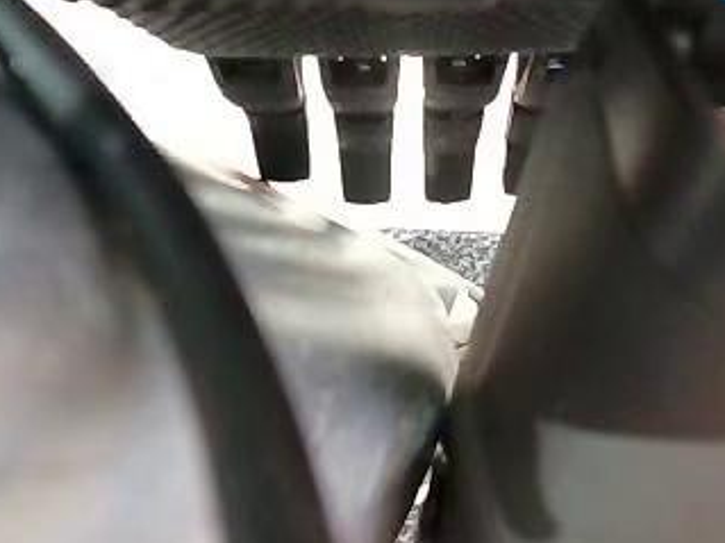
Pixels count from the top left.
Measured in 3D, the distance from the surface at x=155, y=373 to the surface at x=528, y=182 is 43 mm.
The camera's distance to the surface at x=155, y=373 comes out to 64 mm.
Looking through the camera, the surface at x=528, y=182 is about 76 mm away.
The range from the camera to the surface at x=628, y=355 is 67 mm.
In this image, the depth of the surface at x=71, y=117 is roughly 62 mm.
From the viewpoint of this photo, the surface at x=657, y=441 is 69 mm away.
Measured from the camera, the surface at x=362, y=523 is 80 mm away.
